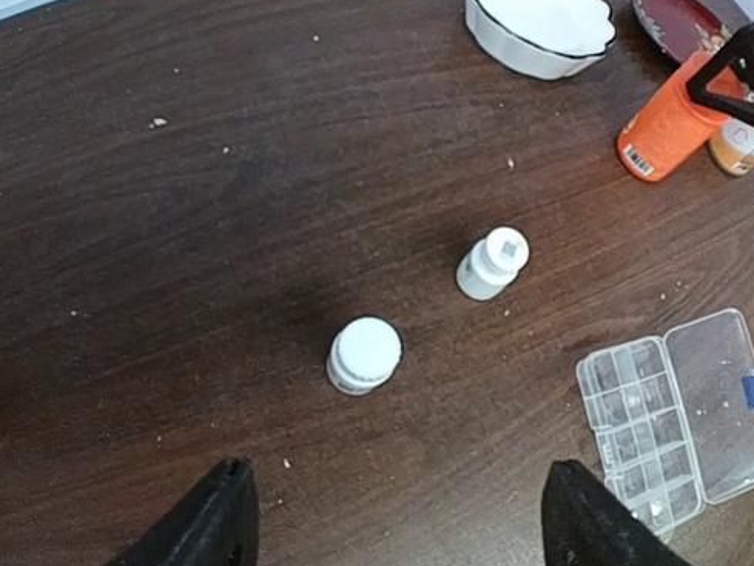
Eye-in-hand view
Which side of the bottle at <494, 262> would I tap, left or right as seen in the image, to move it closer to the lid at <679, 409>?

Left.

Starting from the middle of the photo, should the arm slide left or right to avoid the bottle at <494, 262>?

Left.

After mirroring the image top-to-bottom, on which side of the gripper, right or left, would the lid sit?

Right.

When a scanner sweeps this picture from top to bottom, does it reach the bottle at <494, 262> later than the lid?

No.

